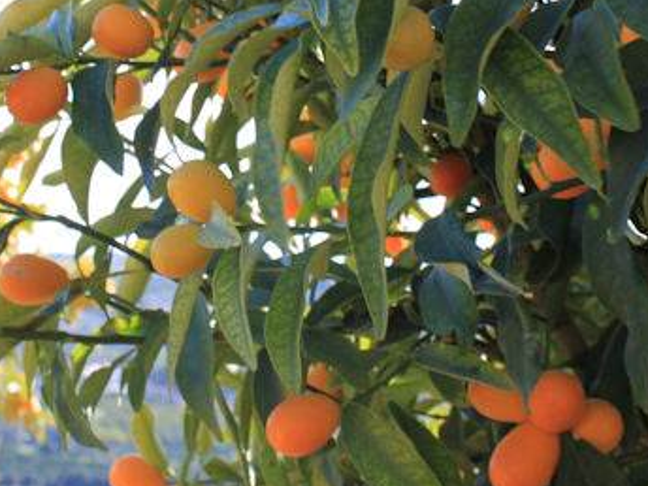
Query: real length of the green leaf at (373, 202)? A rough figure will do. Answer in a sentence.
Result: It measures roughly 0.09 m.
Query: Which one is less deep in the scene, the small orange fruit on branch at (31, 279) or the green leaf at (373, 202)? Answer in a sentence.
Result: Pretty sure it's the green leaf.
